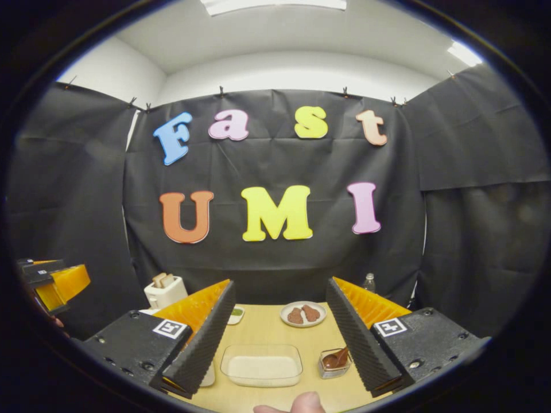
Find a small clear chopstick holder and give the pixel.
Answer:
(335,363)

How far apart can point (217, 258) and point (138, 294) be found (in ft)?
1.834

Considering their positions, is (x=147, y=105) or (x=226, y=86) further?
(x=226, y=86)

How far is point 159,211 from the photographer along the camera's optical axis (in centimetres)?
87.6

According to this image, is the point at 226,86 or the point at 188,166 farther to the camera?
the point at 226,86

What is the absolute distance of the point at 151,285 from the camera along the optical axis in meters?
0.601

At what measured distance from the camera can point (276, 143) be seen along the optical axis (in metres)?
0.964

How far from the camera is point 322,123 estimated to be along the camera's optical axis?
3.241 feet

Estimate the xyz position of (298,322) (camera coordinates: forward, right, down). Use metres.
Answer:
(0.600, 0.090, 0.527)

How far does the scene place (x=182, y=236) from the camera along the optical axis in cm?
86.9

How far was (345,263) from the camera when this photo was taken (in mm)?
879

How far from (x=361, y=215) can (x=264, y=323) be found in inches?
29.83

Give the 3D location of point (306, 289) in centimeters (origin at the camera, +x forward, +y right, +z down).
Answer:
(86.6, 16.0, 49.3)

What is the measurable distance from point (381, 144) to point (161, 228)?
1.418 meters

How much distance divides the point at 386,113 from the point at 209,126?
47.91 inches

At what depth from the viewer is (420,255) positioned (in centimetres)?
84.1

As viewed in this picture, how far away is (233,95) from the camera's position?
986 mm
